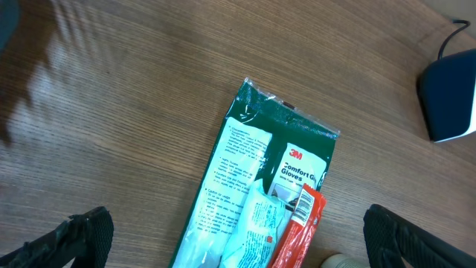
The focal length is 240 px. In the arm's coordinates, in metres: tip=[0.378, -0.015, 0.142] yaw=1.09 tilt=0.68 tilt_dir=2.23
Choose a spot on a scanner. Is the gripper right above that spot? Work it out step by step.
Scanner: at (450, 97)
Spot straight below the gripper: (188, 191)
Offset right in the picture ≈ 0.339 m
Offset up in the picture ≈ 0.122 m
Picture right, in the arm's axes = (cos(yaw), sin(yaw)) = (cos(1.09), sin(1.09)) = (0.462, 0.887)
Picture up, in the arm's axes = (-sin(yaw), cos(yaw)) = (-0.887, 0.462)
Move = offset right × picture right + offset up × picture up = 0.339 × (0.462, 0.887) + 0.122 × (-0.887, 0.462) = (0.048, 0.357) m
New position = tip + move = (0.378, -0.015) + (0.048, 0.357) = (0.426, 0.342) m
Distance to move = √(0.048² + 0.357²) = 0.360 m
Lined up (within 0.02 m)? 0.360 ≥ 0.02, so no
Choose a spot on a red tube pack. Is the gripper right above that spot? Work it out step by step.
Red tube pack: at (298, 231)
Spot straight below the gripper: (188, 191)
Offset right in the picture ≈ 0.095 m
Offset up in the picture ≈ -0.034 m
Picture right, in the arm's axes = (cos(yaw), sin(yaw)) = (cos(1.09), sin(1.09)) = (0.462, 0.887)
Picture up, in the arm's axes = (-sin(yaw), cos(yaw)) = (-0.887, 0.462)
Move = offset right × picture right + offset up × picture up = 0.095 × (0.462, 0.887) + (-0.034) × (-0.887, 0.462) = (0.074, 0.069) m
New position = tip + move = (0.378, -0.015) + (0.074, 0.069) = (0.452, 0.054) m
Distance to move = √(0.074² + 0.069²) = 0.101 m
Lined up (within 0.02 m)? 0.101 ≥ 0.02, so no
